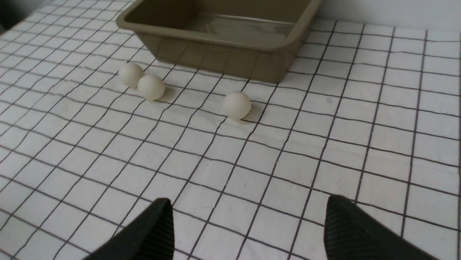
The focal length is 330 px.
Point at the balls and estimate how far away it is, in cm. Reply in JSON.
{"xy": [236, 104], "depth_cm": 43.6}
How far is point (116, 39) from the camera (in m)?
0.67
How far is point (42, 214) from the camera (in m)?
0.41
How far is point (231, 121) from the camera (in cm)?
46.1
